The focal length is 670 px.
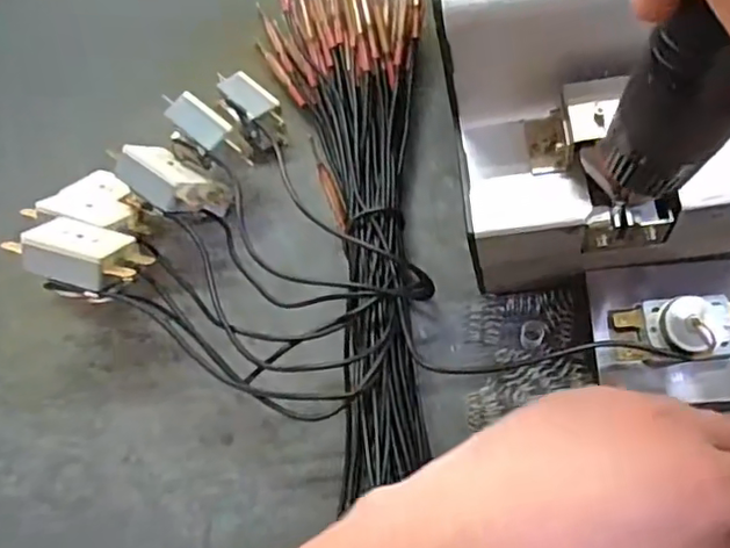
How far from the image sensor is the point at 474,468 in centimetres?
21.7

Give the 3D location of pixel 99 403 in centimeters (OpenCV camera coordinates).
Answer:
(-13.3, 6.6, 36.6)

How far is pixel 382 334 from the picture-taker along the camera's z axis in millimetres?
312

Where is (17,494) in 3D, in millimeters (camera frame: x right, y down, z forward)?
(-167, 107, 357)

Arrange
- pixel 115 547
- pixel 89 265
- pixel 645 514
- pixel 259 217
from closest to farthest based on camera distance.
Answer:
pixel 645 514 → pixel 89 265 → pixel 115 547 → pixel 259 217

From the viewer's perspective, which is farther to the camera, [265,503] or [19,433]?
[19,433]

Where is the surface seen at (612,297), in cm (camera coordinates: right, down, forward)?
(11.6, 1.1, 30.0)

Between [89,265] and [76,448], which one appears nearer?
[89,265]

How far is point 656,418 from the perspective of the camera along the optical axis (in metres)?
0.21

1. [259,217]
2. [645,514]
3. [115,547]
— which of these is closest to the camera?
[645,514]

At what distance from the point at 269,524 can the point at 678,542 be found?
193 mm

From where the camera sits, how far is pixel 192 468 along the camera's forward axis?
34.4 centimetres

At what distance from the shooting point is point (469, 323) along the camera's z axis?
0.33 m

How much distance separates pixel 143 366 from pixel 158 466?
53 millimetres

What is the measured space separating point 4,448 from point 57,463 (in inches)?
1.19

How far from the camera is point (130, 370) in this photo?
1.213ft

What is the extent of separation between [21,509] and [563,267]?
0.29 metres

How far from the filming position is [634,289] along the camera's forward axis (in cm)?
29.9

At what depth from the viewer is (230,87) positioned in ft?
1.26

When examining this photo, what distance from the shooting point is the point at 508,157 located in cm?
27.4

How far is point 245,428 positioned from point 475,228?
6.29 inches

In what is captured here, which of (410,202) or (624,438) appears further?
(410,202)
